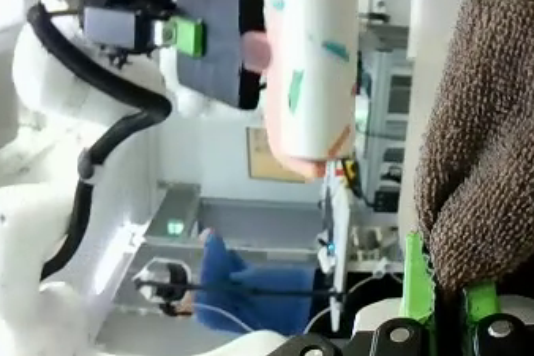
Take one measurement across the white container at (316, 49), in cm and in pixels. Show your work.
Physical span ≈ 4.1 cm
Edges: (278, 66), (355, 69)
Span in pixels = √((355 - 278)² + (69 - 66)²) = 77 px
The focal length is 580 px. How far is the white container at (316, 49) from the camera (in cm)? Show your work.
Depth = focal length · physical span / span in pixels = 580 · 4.1 / 77 = 30.9 cm
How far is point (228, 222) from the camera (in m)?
5.378
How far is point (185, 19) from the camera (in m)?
0.387
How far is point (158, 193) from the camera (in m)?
5.412
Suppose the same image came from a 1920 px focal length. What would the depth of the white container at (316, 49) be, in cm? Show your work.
Depth = focal length · physical span / span in pixels = 1920 · 4.1 / 77 = 102.2 cm
